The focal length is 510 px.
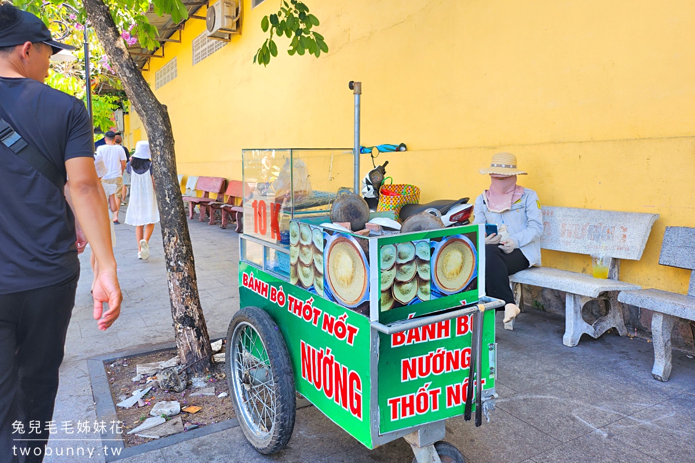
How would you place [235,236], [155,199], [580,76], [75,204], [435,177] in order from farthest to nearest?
1. [235,236]
2. [155,199]
3. [435,177]
4. [580,76]
5. [75,204]

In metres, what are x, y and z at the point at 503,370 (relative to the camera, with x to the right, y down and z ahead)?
(1.10, 0.98, 3.55)

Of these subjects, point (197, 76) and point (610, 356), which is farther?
point (197, 76)

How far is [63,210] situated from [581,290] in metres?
3.47

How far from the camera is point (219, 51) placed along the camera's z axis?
1270cm

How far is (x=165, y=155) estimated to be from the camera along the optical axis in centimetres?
352

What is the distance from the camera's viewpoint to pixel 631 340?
13.4 feet

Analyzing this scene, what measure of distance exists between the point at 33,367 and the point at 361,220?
1.60 meters

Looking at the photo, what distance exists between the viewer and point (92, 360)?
3.83 metres

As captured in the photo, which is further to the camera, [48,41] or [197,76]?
[197,76]

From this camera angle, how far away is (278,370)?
236cm

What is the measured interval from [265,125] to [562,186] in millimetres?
6925

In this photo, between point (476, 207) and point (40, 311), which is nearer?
point (40, 311)

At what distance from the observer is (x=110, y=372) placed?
12.1 ft

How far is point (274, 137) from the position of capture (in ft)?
32.6

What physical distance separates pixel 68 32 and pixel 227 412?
6.99m

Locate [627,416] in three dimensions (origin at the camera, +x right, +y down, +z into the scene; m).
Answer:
(1.61, 1.07, 2.91)

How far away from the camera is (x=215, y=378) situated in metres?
3.55

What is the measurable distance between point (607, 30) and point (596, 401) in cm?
295

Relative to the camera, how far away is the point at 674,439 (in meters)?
2.67

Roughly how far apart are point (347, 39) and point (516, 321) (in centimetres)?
497

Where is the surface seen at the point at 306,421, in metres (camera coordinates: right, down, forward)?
(-0.24, 1.11, 2.96)

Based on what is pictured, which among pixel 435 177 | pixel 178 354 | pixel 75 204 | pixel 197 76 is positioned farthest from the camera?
pixel 197 76
